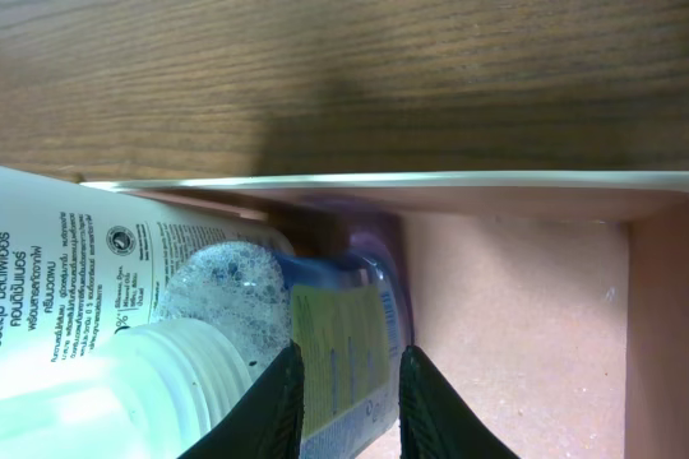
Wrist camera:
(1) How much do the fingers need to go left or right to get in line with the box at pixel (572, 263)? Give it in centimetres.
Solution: 8.6 cm to the right
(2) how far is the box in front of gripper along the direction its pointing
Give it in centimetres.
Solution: About 6.9 cm
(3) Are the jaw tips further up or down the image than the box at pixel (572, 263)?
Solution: Down
